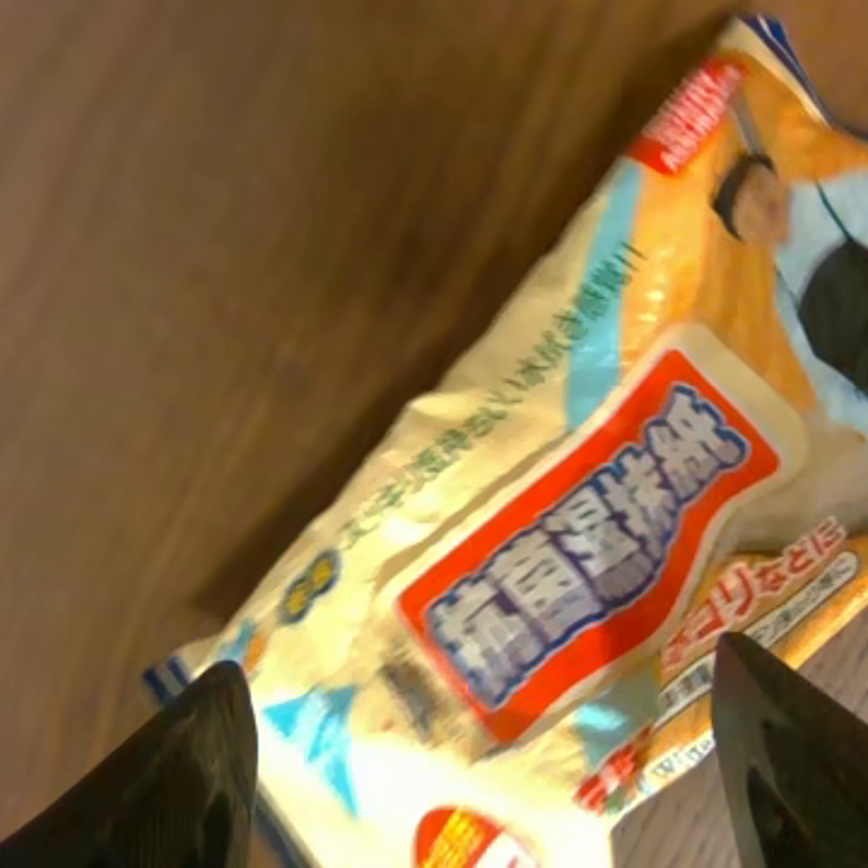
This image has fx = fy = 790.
The fingertips will meet the packet at pixel x=787, y=358 after a gripper-frame move of 59mm right, 24mm up and 63mm forward.
